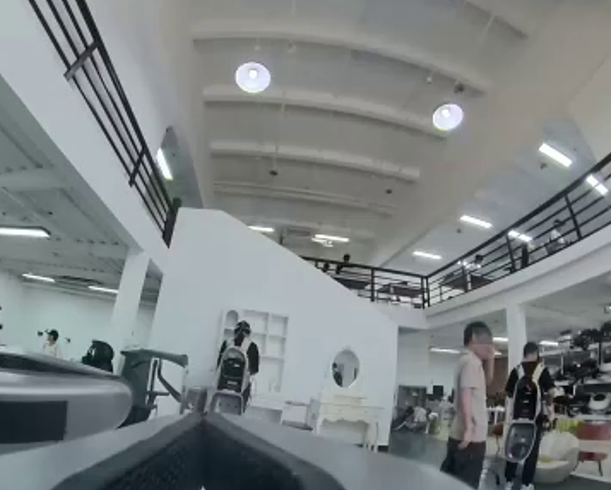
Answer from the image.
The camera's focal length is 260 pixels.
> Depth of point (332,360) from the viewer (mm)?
3672 mm
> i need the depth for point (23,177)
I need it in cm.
150.5 cm
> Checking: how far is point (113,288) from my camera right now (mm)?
4214 mm
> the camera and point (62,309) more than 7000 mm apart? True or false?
False
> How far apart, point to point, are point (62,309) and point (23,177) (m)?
3.865 m
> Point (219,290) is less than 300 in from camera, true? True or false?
True
